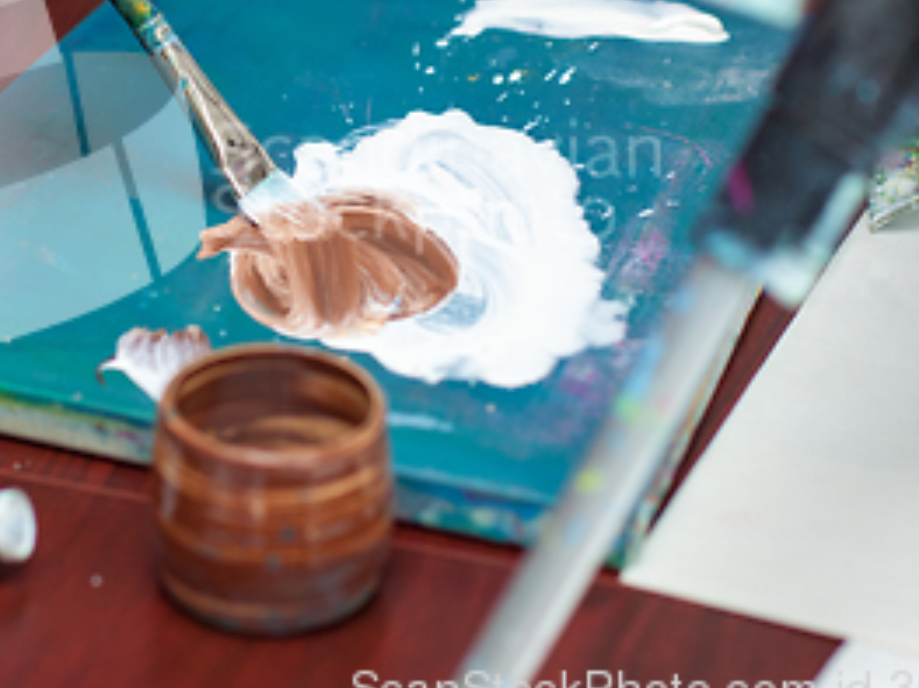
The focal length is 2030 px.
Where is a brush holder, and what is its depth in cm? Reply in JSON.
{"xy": [270, 490], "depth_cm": 56.1}
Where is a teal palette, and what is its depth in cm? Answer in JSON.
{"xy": [141, 211], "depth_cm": 74.8}
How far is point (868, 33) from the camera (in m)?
0.479
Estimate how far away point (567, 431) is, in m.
0.639
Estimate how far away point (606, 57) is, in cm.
83.4
